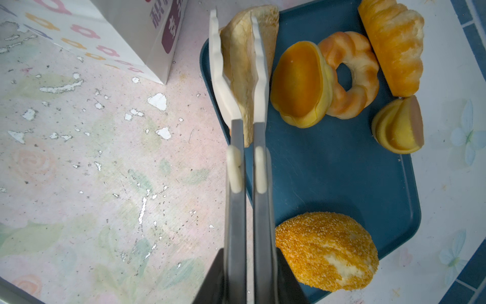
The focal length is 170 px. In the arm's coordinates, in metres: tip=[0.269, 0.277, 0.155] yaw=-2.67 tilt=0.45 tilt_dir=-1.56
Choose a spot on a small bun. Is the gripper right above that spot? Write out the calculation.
Small bun: at (328, 248)
Going straight down, the gripper lands at: (223, 191)
Offset right in the image ≈ 0.123 m
Offset up in the image ≈ -0.060 m
Image right, in the arm's axes = (cos(yaw), sin(yaw)) = (cos(-2.67), sin(-2.67)) = (-0.891, -0.454)
Image up, in the arm's axes = (-sin(yaw), cos(yaw)) = (0.454, -0.891)
Move = offset right · image right + offset up · image up = 0.123 · (-0.891, -0.454) + (-0.060) · (0.454, -0.891) = (-0.137, -0.002) m
New position = tip + move = (0.269, 0.277) + (-0.137, -0.002) = (0.132, 0.275) m
Distance to move = √((-0.137)² + (-0.002)²) = 0.137 m
Lined up (within 0.02 m)? 0.137 ≥ 0.02, so no
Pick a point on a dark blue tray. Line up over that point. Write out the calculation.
Dark blue tray: at (336, 172)
Going straight down, the gripper lands at: (223, 191)
Offset right in the image ≈ 0.171 m
Offset up in the image ≈ 0.021 m
Image right, in the arm's axes = (cos(yaw), sin(yaw)) = (cos(-2.67), sin(-2.67)) = (-0.891, -0.454)
Image up, in the arm's axes = (-sin(yaw), cos(yaw)) = (0.454, -0.891)
Move = offset right · image right + offset up · image up = 0.171 · (-0.891, -0.454) + 0.021 · (0.454, -0.891) = (-0.143, -0.096) m
New position = tip + move = (0.269, 0.277) + (-0.143, -0.096) = (0.126, 0.181) m
Distance to move = √((-0.143)² + (-0.096)²) = 0.172 m
Lined up before moving (within 0.02 m)? 0.172 ≥ 0.02, so no
